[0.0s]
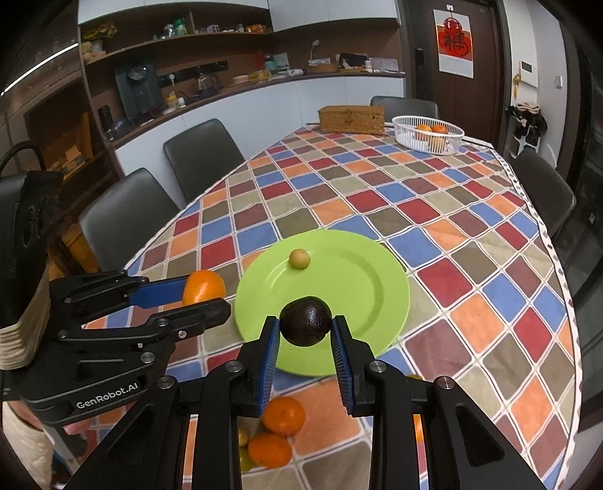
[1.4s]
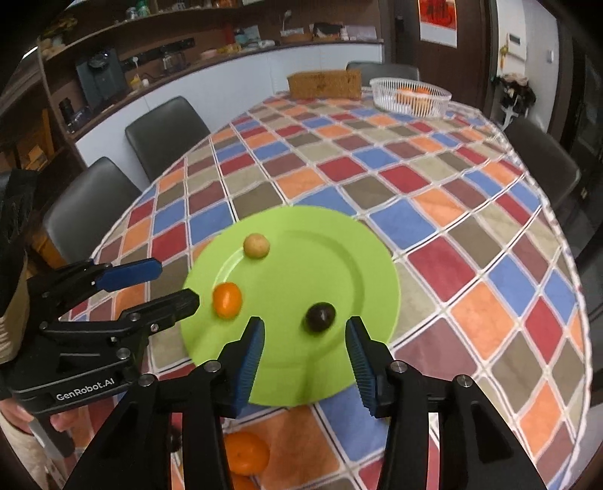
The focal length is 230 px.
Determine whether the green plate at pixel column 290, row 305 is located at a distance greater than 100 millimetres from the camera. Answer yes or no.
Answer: Yes.
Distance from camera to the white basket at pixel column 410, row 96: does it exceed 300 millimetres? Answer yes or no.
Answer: Yes.
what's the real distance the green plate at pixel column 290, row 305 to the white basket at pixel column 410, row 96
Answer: About 603 millimetres.
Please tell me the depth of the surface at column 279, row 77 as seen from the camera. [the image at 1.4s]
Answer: About 1463 millimetres.
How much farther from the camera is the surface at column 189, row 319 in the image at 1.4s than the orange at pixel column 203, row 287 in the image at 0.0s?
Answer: 51 millimetres.
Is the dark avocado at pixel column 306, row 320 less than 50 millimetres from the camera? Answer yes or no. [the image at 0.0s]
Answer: No.
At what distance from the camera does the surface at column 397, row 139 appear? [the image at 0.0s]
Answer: About 685 millimetres.
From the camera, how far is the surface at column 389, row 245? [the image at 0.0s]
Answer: About 350 millimetres.
